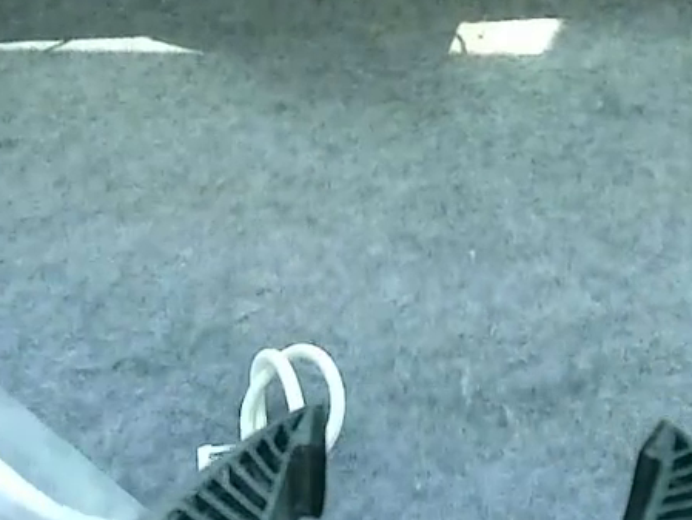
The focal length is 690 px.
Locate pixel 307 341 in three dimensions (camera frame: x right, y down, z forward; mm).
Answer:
(-17, 36, 302)

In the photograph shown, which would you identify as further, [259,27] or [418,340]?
[259,27]

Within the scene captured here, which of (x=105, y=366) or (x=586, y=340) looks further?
(x=105, y=366)

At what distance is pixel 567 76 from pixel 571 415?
0.187 metres

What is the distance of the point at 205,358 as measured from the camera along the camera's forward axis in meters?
0.307

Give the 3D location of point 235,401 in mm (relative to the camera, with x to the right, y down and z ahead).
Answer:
(-47, 60, 293)

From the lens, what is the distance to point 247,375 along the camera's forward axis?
0.299 m

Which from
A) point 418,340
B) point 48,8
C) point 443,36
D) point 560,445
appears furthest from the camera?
point 48,8

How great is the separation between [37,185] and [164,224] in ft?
0.274

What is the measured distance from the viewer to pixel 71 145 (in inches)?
15.67

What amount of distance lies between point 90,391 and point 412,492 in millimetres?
149

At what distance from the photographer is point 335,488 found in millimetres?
265

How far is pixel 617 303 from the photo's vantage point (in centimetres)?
28.6

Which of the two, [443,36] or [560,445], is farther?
[443,36]

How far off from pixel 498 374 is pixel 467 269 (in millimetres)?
52

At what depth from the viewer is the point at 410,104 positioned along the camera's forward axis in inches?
14.63

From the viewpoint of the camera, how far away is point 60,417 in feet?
0.999

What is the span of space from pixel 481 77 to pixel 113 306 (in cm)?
22.1

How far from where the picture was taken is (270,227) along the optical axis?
342 millimetres

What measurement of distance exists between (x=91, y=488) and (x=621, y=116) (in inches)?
11.58

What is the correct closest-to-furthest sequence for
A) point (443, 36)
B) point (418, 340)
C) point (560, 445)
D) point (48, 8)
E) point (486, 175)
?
point (560, 445) < point (418, 340) < point (486, 175) < point (443, 36) < point (48, 8)

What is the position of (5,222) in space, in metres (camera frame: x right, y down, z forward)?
(-0.178, -0.019, 0.375)

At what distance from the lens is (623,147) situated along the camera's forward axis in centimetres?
33.1
